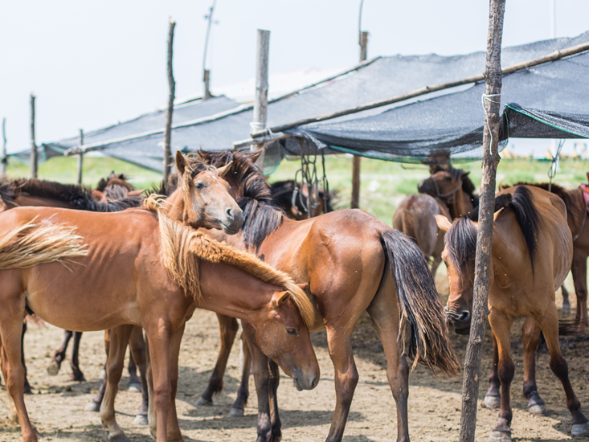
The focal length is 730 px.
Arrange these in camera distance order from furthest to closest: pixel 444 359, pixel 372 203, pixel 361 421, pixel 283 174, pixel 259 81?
pixel 283 174 → pixel 372 203 → pixel 259 81 → pixel 361 421 → pixel 444 359

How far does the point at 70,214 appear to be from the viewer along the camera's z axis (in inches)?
218

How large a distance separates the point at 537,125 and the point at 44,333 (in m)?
7.74

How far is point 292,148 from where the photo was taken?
31.5 feet

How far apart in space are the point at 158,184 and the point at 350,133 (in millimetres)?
3463

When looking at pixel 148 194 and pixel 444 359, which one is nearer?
pixel 444 359

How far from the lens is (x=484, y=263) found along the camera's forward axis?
5.18 m

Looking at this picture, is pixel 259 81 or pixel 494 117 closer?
pixel 494 117

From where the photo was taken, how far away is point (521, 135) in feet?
20.4

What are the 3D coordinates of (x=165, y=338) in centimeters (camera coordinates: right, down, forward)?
(-92, 84, 510)

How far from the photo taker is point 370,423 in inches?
246

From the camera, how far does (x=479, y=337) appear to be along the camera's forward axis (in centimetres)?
511

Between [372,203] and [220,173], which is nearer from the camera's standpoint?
[220,173]

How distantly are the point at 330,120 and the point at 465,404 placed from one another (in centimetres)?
378

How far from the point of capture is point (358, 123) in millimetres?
7771

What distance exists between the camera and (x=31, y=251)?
5.12m

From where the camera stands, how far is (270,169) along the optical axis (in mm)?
9991

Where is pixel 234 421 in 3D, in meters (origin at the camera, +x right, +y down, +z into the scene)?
(-0.55, 1.84, 6.54)

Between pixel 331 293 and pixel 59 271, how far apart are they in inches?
79.1

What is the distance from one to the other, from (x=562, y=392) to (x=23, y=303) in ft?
16.4

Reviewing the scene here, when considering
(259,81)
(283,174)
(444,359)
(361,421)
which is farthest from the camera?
(283,174)

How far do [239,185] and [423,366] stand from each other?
351 centimetres

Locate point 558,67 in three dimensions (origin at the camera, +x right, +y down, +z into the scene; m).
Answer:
(2.41, -1.40, 7.08)
